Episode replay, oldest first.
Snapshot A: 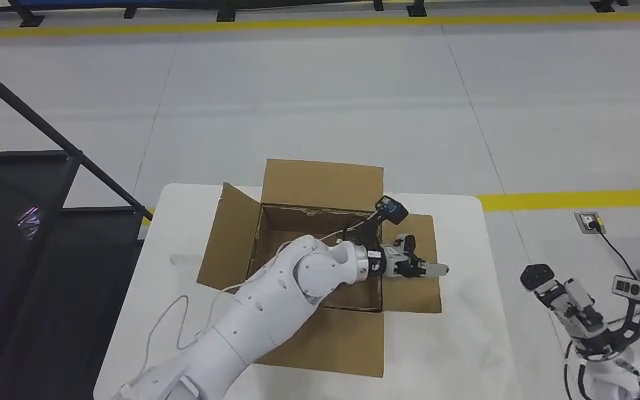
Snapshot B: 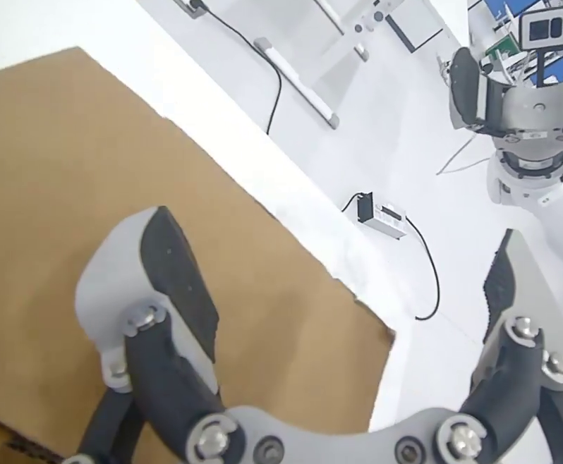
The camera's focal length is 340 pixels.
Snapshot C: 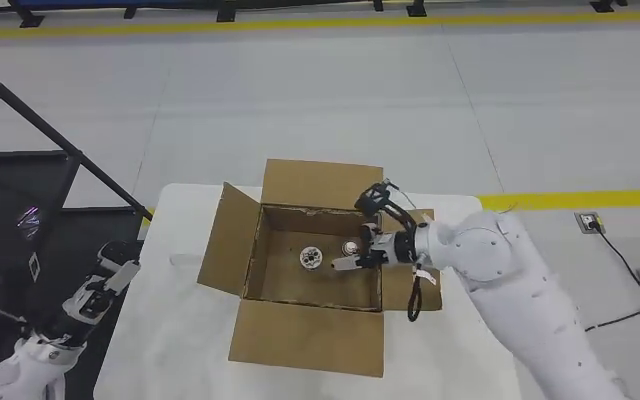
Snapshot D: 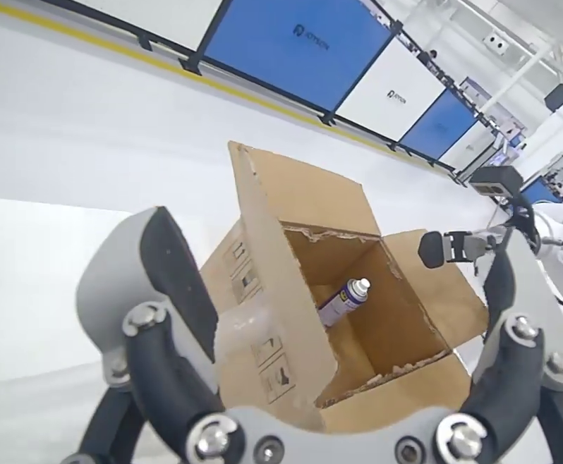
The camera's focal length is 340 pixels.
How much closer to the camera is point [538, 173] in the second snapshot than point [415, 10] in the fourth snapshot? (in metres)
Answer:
5.62 meters
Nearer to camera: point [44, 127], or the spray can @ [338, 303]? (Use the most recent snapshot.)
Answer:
the spray can @ [338, 303]
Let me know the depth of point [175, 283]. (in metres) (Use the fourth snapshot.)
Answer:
0.10 meters
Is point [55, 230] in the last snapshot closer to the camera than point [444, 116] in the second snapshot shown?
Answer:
yes
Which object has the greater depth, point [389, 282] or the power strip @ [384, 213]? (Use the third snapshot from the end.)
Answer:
the power strip @ [384, 213]
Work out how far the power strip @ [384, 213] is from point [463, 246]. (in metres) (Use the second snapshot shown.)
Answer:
1.01 meters
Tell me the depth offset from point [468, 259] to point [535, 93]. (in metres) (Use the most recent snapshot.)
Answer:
4.64 meters
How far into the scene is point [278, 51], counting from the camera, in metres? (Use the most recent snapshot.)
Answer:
2.48 meters
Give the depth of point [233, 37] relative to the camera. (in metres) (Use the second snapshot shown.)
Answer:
1.36 meters
